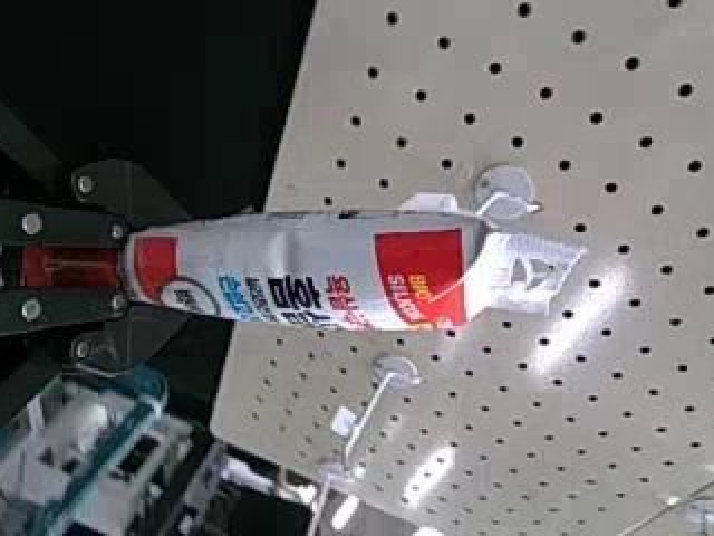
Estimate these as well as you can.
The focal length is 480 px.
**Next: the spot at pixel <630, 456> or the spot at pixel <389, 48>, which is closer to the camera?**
The closer one is the spot at pixel <389, 48>.

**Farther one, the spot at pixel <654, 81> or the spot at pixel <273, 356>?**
Farther: the spot at pixel <273, 356>

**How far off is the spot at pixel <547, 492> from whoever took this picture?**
41.8cm from the camera.

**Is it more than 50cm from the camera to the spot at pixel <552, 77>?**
No.

